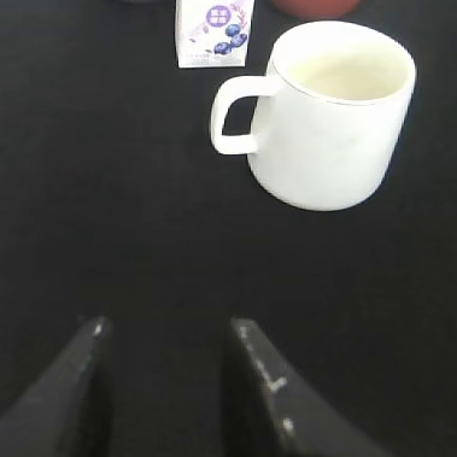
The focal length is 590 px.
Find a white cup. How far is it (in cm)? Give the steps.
Position in the image: (317, 152)
Endpoints: (279, 198), (338, 21)
Size in the image = √((338 - 279)² + (198 - 21)²) = 187 px
True size ≈ 11.0 cm
Depth = focal length × true size / size in the image = 590 × 11.0 / 187 = 34.7 cm
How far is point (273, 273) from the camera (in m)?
0.342
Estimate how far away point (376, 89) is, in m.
0.354
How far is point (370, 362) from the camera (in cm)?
30.5
